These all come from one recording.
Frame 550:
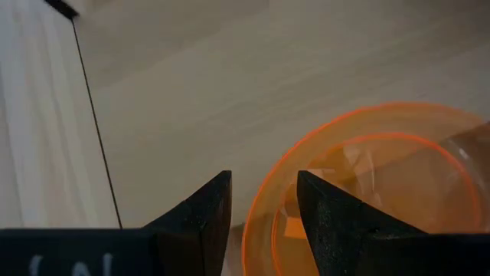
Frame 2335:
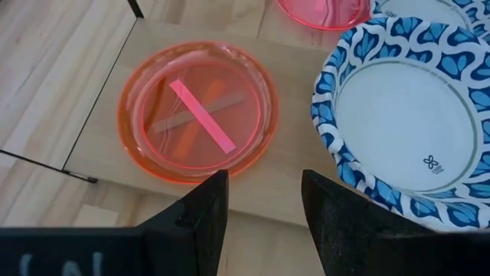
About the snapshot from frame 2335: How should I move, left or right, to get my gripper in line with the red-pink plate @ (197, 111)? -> left
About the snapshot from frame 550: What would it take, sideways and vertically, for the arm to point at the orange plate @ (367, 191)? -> 5.6 centimetres right / 1.7 centimetres down
